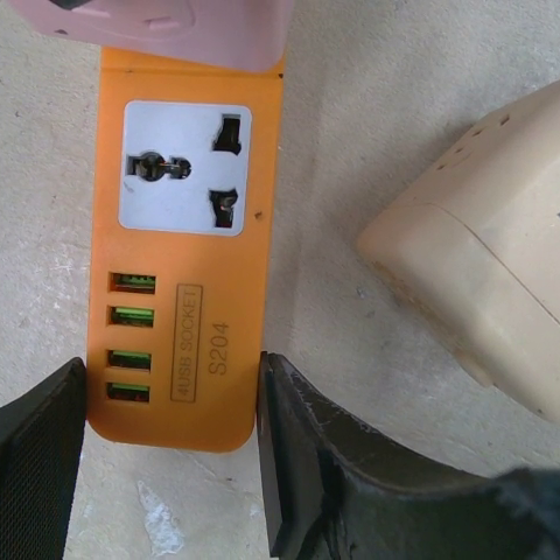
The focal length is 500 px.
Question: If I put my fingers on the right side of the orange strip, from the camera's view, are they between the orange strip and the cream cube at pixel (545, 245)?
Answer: yes

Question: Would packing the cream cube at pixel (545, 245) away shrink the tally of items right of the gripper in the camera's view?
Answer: yes

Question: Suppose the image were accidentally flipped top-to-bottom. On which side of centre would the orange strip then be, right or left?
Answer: left

